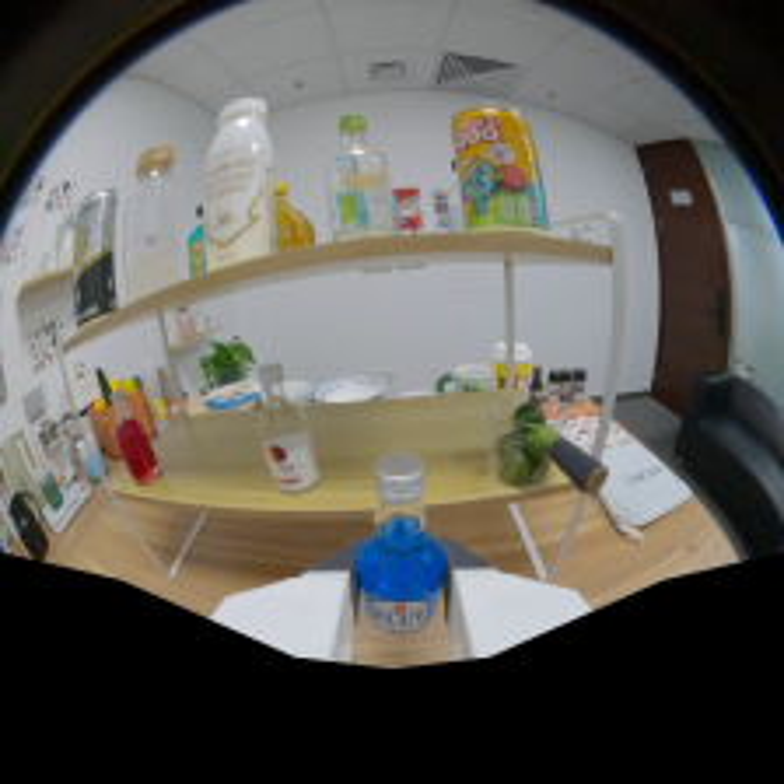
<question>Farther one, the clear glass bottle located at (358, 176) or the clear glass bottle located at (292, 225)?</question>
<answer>the clear glass bottle located at (292, 225)</answer>
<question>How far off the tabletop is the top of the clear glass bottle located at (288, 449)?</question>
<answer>9.9 inches</answer>
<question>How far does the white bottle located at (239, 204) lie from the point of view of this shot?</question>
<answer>5.7 inches</answer>
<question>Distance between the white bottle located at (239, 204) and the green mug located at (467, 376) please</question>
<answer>22.6 inches</answer>
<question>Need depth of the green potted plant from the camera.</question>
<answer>51.8 inches</answer>
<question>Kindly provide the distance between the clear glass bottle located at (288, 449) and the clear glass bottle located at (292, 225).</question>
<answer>8.1 inches</answer>
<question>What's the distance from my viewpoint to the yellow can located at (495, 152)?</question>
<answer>4.9 inches</answer>
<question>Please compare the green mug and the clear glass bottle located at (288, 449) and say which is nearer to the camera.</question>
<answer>the clear glass bottle</answer>
